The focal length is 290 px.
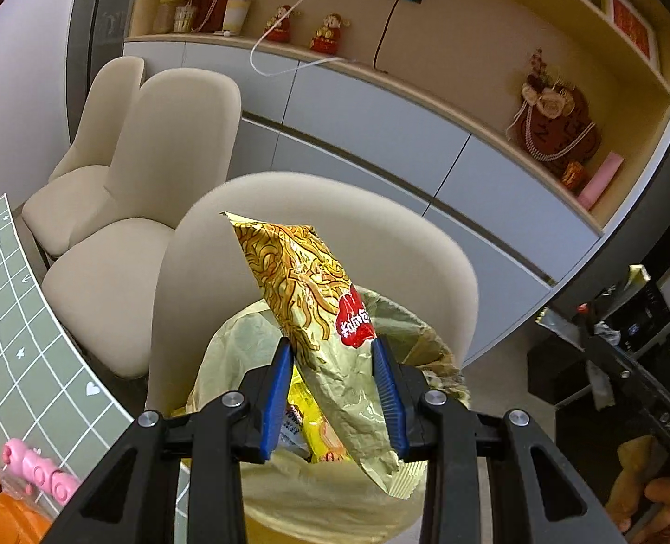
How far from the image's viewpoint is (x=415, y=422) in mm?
69

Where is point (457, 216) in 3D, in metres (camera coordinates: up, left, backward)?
(0.130, -0.287, -0.615)

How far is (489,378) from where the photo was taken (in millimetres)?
1301

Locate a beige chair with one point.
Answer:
[325, 232]

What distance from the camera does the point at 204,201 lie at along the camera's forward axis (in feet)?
0.81

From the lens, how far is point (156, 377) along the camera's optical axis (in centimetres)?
33.3

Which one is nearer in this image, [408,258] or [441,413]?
[441,413]

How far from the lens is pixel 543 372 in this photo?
131.1cm

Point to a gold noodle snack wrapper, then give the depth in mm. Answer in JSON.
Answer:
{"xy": [316, 306], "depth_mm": 111}

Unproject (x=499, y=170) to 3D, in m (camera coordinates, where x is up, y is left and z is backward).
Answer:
(0.218, -0.352, -0.508)

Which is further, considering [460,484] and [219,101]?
[219,101]

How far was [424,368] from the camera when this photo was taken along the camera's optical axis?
0.26 m

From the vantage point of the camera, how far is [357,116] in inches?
22.28

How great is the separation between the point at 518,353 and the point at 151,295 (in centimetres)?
192.2

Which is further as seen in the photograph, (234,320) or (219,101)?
(219,101)

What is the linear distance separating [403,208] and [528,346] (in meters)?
1.88

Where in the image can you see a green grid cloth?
[24,334]

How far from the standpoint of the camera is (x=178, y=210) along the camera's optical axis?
26.72 inches

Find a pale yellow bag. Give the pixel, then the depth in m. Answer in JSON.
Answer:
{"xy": [335, 501], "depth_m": 0.133}

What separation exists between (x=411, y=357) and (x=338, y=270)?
200mm

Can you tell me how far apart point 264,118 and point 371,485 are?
2.513 feet
